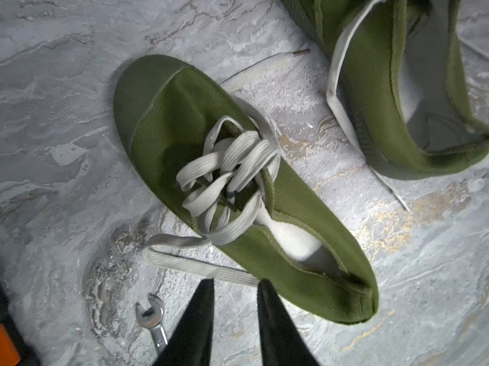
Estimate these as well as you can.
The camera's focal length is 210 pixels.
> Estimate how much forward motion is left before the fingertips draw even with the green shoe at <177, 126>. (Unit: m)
about 0.105 m
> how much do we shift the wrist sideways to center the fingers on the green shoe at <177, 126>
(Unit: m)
0.048 m to the left
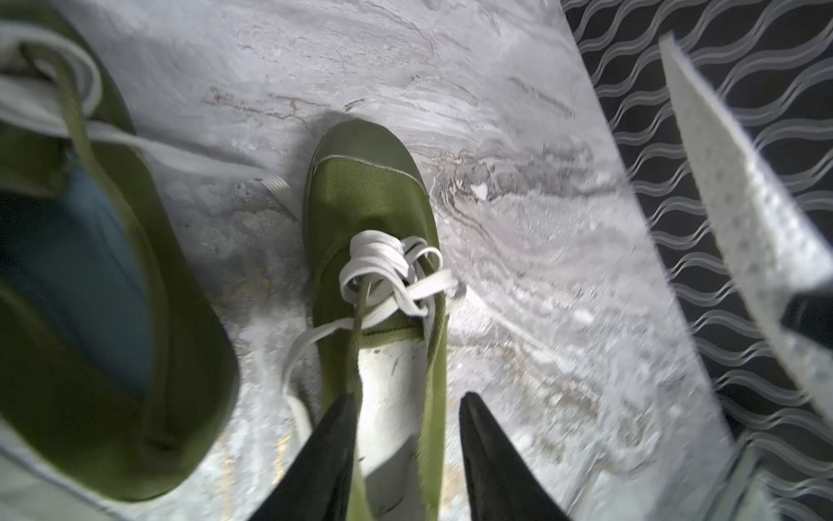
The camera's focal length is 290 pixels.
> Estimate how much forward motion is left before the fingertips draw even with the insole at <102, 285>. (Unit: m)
about 0.061 m
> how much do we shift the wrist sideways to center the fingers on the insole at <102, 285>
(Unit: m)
0.156 m to the left
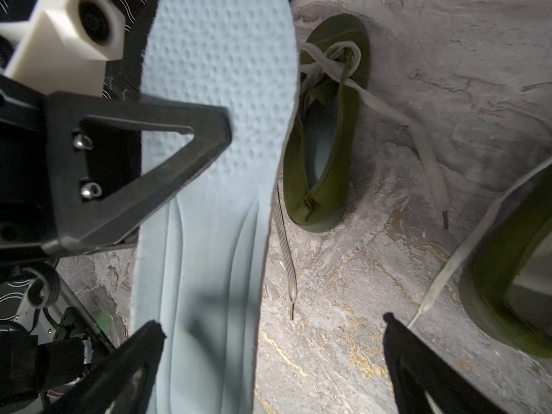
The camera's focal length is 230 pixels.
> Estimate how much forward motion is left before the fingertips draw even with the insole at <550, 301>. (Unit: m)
about 0.069 m
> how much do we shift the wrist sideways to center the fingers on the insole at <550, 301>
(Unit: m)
0.214 m to the right
